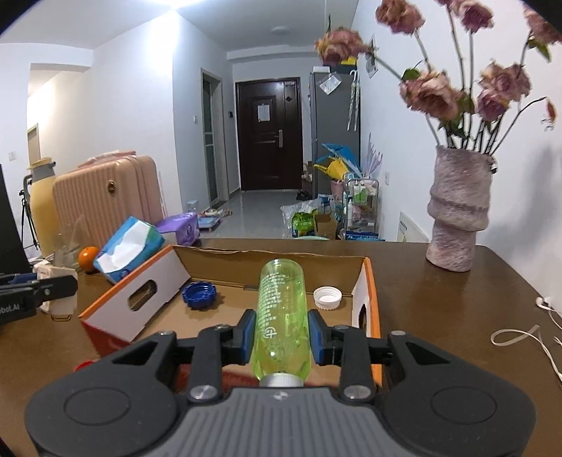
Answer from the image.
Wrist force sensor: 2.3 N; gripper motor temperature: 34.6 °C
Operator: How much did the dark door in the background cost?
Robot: The photo cannot show its price.
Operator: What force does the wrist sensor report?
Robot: The wrist sensor reports a force of 2.3 N.
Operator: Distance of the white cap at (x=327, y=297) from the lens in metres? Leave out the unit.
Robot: 0.38
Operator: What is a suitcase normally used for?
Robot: A suitcase is normally used for carrying clothes and personal belongings when travelling.
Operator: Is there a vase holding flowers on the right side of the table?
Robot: Yes, a vase holding flowers stands on the right side of the table.
